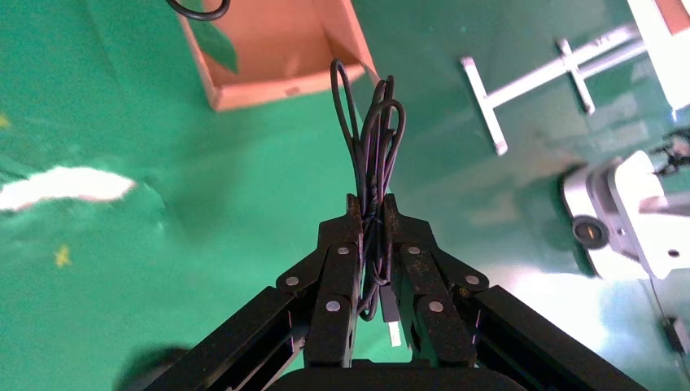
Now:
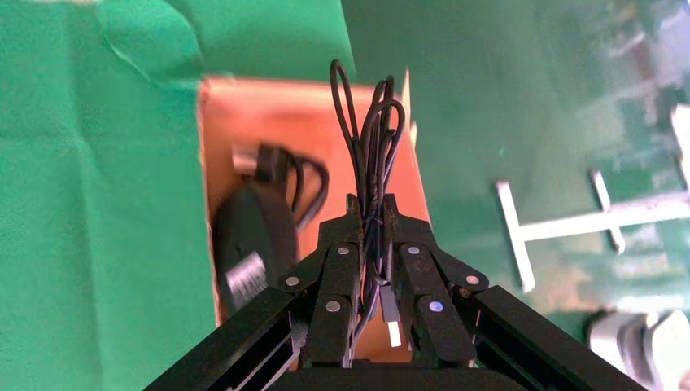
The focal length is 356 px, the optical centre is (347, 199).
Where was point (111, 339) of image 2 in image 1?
[123, 61]
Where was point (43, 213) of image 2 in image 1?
out of view
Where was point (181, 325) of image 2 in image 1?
[169, 58]
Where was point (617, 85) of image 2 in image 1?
out of view
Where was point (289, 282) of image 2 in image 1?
on the gripper
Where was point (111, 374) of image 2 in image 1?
[128, 82]
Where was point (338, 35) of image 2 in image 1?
out of view
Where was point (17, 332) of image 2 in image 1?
[60, 50]
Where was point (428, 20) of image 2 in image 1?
out of view
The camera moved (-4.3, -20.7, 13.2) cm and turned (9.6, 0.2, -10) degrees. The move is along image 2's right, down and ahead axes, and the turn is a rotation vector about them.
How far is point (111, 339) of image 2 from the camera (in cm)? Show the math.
Same point in image 1: (123, 61)
Lens distortion: small
With the camera's turn undone = (123, 61) rotated by (-9.6, -0.2, 10) degrees = (155, 91)
Parallax in y = 91 - 339 = -248 px
Pixels from centre = 91 - 199 = -108 px
Depth = (focal length * move down - pixels from centre * move ahead) / parallax = (356 * (-20.7) - (-108) * 13.2) / (-248) = (-7369.2 - (-1425.6)) / (-248) = -5943.6 / (-248) = 24.0 cm
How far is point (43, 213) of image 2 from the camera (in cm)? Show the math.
Same point in image 1: out of view, so can't triangulate
Estimated depth ~ 23.3 cm
